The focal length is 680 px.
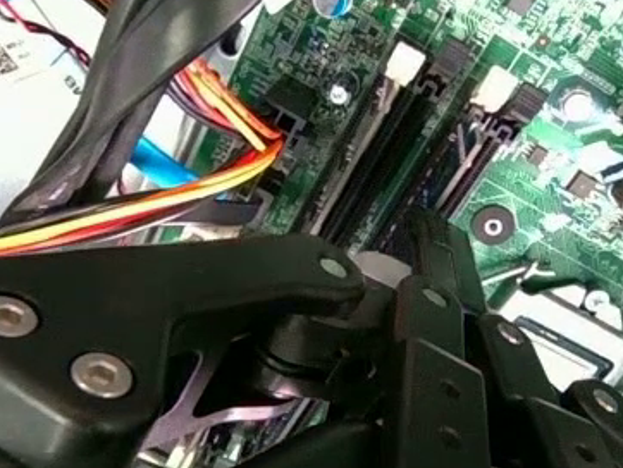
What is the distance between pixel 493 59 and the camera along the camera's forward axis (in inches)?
6.65

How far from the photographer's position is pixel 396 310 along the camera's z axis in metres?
0.117

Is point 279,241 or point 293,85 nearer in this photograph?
point 279,241

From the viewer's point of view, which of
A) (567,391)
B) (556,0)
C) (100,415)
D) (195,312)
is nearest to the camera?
(100,415)

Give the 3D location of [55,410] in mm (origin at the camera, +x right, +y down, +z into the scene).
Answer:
(-25, 18, 69)

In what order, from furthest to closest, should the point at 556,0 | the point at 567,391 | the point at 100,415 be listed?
the point at 556,0, the point at 567,391, the point at 100,415

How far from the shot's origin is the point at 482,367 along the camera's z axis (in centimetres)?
11.7

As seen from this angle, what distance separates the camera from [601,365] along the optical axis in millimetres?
198

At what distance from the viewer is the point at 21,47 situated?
0.468 feet

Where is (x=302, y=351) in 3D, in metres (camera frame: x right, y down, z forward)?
(-0.001, 0.019, 0.112)

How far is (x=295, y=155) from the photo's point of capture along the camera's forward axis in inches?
7.32

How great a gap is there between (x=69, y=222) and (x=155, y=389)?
7.9 centimetres

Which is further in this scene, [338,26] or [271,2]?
[338,26]

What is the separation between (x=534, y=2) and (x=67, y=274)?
12.6 centimetres

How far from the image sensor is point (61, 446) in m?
0.070

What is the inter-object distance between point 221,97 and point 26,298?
2.84 inches

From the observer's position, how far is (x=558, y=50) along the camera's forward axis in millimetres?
166

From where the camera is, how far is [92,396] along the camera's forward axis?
7.2 centimetres

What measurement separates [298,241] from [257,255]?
12 millimetres

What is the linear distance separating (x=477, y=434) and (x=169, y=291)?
45mm

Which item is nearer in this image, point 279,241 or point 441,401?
point 441,401

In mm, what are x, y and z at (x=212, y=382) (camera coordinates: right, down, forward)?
(-16, 24, 110)
